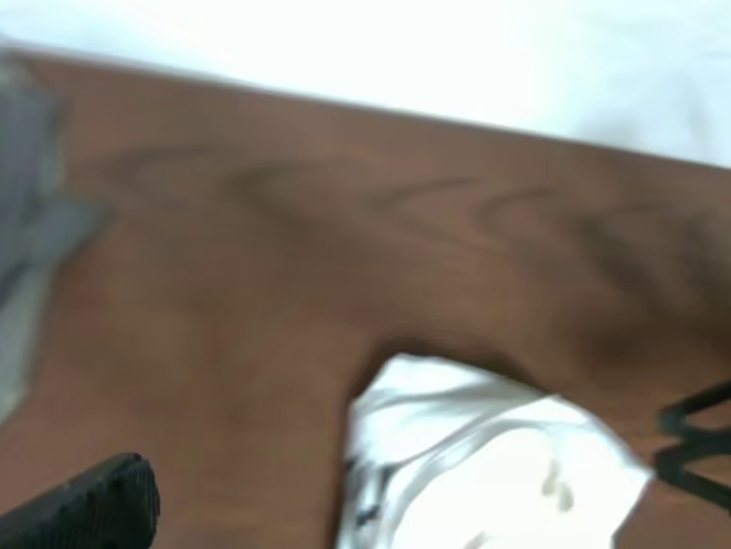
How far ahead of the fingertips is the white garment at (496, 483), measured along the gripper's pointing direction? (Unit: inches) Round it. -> 8 inches.
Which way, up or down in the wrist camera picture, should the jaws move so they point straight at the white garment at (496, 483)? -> Down.
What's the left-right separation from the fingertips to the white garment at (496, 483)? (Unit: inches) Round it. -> Right: 1 inch.
